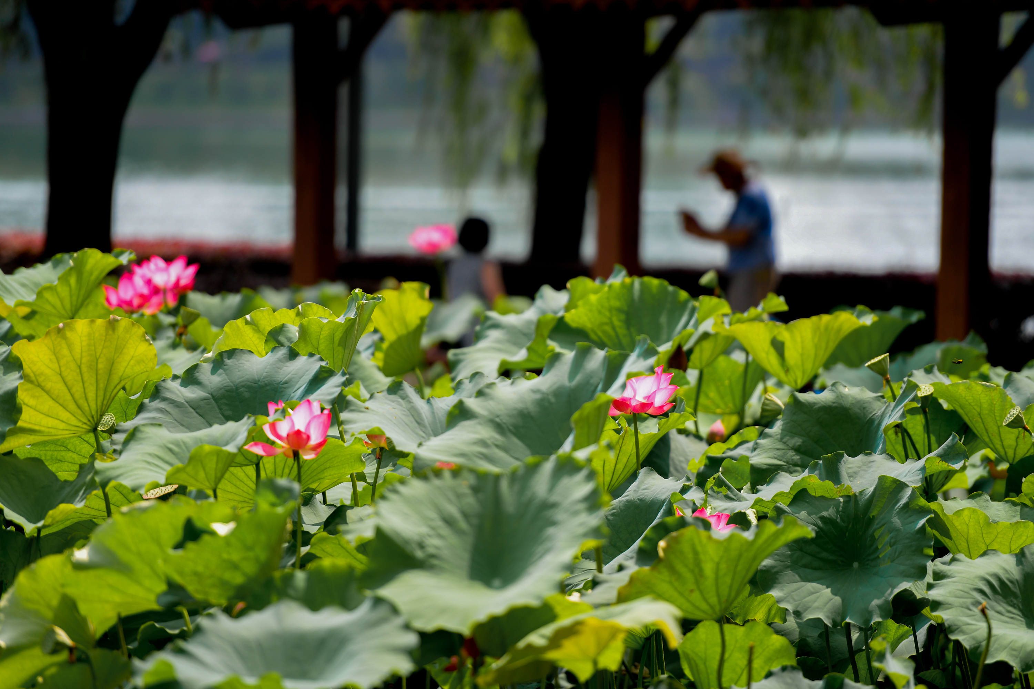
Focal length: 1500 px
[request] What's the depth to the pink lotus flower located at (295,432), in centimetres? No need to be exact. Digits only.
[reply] 311
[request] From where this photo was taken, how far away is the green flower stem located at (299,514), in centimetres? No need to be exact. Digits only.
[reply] 311
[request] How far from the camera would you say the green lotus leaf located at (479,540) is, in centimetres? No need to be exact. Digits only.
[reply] 297
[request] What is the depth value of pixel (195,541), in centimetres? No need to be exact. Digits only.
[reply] 296
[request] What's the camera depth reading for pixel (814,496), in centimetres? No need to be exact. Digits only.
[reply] 328
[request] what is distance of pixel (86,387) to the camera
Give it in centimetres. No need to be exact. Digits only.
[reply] 335
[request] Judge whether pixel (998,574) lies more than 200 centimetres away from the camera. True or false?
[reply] True
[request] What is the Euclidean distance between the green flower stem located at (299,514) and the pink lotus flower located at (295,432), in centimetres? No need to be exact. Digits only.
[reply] 17
